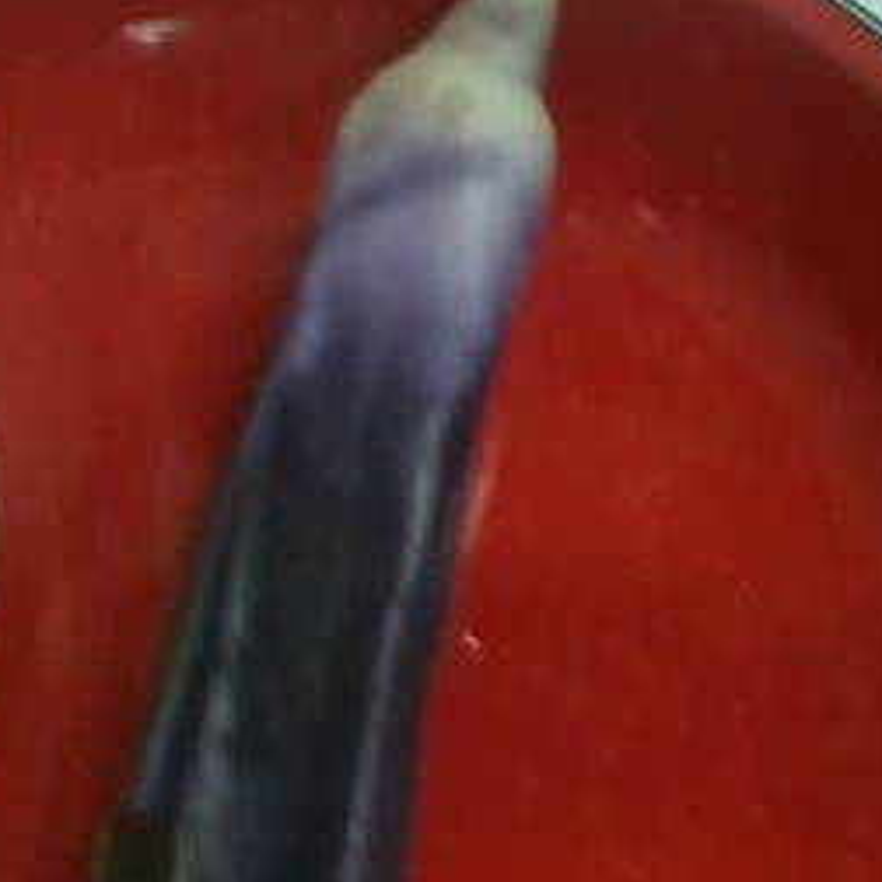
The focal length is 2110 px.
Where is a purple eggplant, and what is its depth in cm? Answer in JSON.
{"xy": [281, 743], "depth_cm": 25.1}
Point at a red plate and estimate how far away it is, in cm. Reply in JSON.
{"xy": [852, 638], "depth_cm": 28.0}
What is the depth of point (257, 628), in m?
0.257
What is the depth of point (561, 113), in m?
0.299
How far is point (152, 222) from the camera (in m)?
0.312
